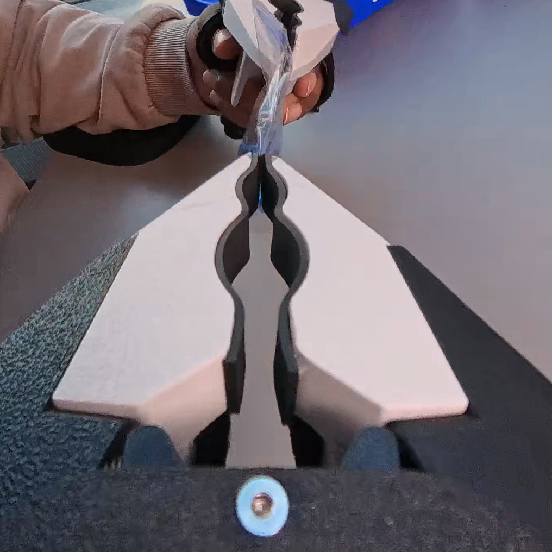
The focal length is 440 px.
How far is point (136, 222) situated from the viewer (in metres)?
0.354

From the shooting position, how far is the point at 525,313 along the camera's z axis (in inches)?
9.50

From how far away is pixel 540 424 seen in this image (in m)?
0.067

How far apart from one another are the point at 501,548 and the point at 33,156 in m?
0.546

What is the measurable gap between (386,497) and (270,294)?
232 mm

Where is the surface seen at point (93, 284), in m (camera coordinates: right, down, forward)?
(-0.035, 0.001, 0.085)

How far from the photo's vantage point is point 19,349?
0.074 meters

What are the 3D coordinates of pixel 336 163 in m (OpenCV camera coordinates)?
(0.049, -0.093, 0.336)

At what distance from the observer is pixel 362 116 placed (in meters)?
0.360

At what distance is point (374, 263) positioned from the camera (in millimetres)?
91

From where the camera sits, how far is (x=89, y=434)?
6.5 cm

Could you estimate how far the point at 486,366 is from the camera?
0.074 metres

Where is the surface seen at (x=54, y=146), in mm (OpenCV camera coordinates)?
(-233, -140, 438)

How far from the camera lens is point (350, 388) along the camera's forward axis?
7.0 centimetres
